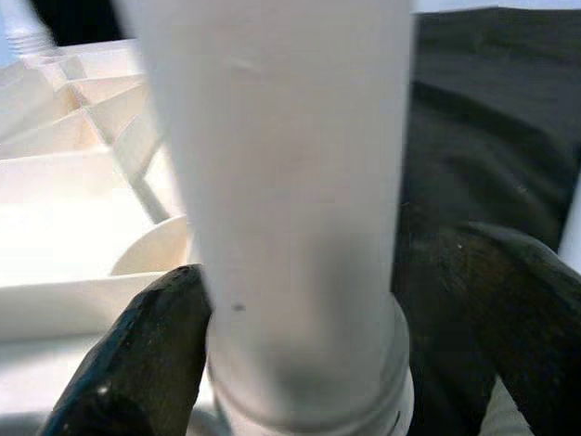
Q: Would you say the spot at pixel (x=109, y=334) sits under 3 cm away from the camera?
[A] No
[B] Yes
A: [A] No
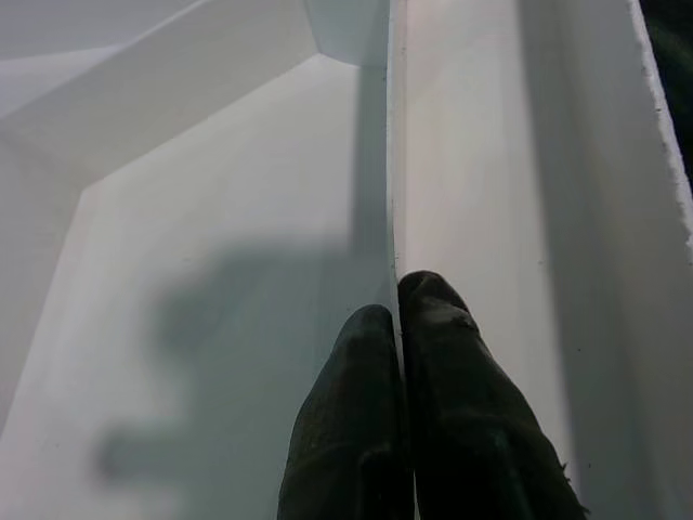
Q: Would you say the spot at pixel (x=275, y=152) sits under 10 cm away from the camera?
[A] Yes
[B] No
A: [B] No
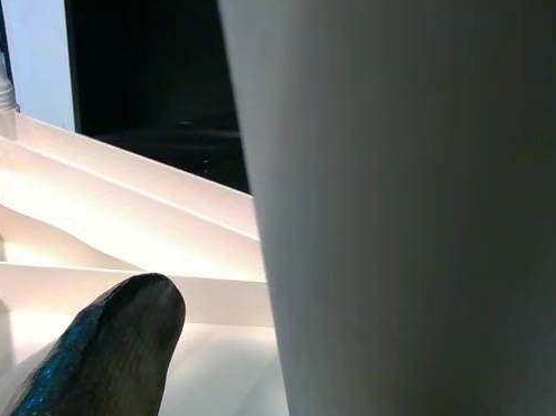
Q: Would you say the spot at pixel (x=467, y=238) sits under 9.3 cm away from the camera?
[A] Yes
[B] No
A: [A] Yes
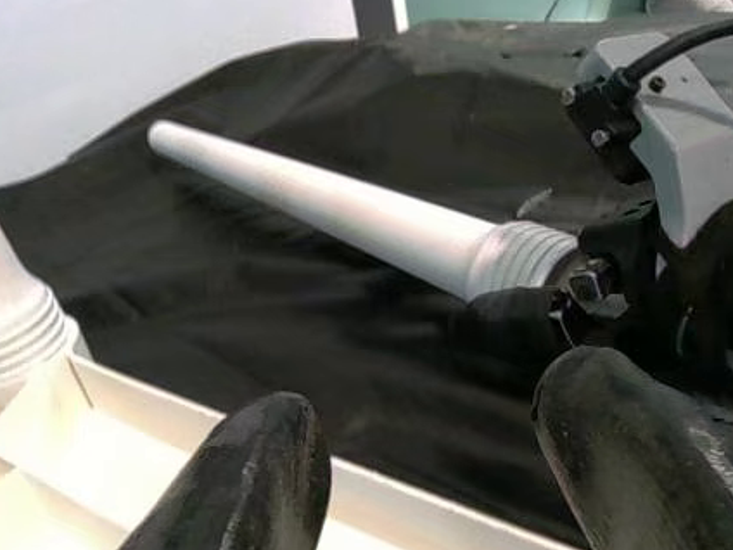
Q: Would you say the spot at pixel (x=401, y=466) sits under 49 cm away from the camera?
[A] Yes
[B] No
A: [A] Yes
